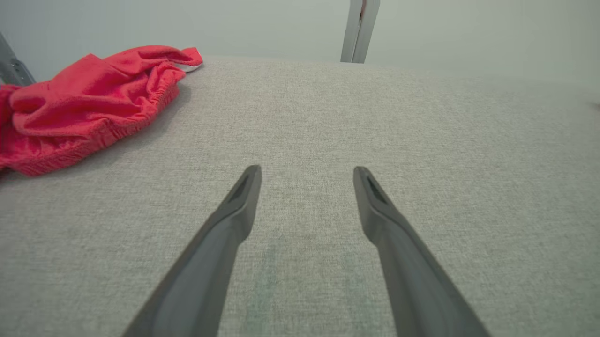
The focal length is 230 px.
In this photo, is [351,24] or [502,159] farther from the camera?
[351,24]

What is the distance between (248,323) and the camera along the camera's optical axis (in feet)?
0.386

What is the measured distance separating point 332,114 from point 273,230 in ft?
0.477

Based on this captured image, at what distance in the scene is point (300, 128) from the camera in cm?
22.6

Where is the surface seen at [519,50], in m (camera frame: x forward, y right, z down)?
(0.690, 0.689, -0.341)

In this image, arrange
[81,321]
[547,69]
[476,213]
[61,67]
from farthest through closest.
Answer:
[547,69] → [61,67] → [476,213] → [81,321]

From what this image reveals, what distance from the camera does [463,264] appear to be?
0.476 feet

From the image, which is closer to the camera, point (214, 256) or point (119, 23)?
point (214, 256)

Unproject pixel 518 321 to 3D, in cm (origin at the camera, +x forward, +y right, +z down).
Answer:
(12.6, 12.9, 9.7)

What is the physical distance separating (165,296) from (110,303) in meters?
0.106

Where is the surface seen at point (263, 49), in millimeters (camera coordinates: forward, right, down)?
(661, -108, -319)

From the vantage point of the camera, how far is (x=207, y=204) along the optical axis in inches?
6.33

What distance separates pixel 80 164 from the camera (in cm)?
17.9

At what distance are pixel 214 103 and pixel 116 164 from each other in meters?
0.110

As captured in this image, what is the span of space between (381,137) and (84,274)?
24.5 centimetres

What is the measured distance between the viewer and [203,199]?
0.163 m

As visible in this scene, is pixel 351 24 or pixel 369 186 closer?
pixel 369 186

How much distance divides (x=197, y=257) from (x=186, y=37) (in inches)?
29.06

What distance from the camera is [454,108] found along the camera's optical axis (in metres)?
0.279

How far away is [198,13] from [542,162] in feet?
2.443

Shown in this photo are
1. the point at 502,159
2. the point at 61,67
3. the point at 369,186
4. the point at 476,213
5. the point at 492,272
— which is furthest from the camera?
the point at 61,67

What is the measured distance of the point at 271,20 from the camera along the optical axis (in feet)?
2.007

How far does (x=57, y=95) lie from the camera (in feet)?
0.496
